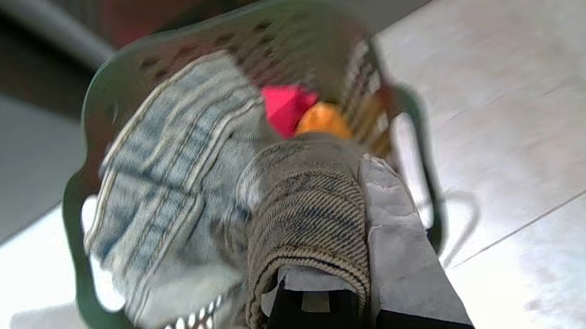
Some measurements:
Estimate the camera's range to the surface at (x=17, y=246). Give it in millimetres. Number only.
737
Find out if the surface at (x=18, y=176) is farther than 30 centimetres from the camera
Yes
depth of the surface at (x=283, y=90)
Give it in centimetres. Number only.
62.3
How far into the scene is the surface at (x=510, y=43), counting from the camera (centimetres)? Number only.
72.5
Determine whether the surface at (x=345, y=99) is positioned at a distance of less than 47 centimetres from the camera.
No
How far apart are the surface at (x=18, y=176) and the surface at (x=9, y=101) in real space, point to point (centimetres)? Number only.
15.7
